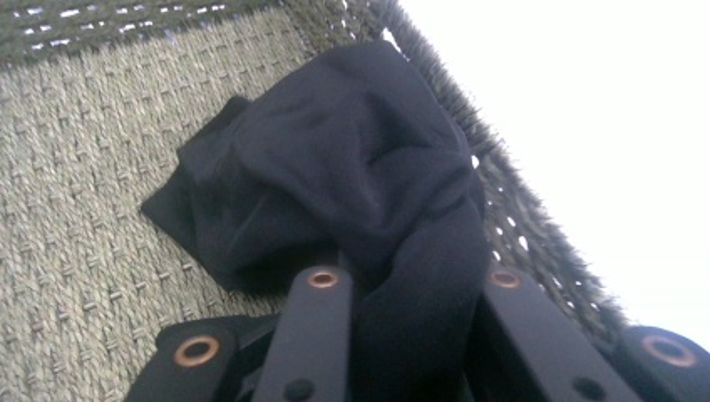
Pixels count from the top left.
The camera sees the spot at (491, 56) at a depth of 30.9 centimeters.
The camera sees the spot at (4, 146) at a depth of 22.1 centimeters.
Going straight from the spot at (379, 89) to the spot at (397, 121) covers 0.9 centimeters.
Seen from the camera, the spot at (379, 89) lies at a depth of 9.2 centimeters.
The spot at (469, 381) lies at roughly 7.3 centimeters from the camera.
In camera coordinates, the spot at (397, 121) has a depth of 9.1 centimeters.
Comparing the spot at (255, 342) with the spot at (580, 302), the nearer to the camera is the spot at (255, 342).
